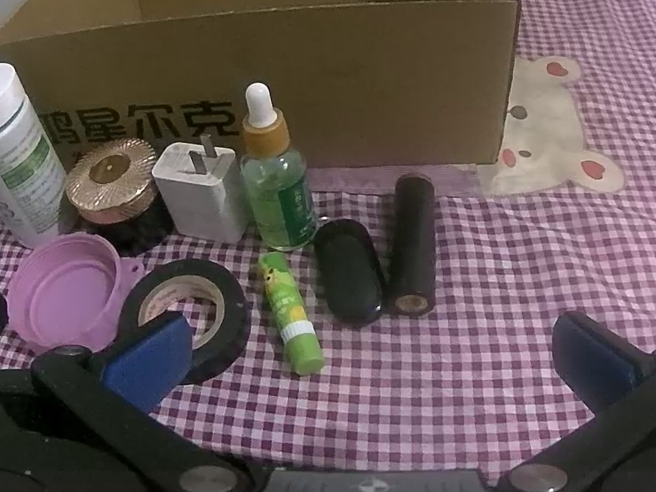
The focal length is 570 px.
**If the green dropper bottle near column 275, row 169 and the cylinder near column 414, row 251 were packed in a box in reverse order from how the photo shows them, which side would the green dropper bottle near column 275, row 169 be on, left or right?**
right

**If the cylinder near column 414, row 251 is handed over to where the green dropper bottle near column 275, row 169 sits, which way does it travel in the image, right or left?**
left

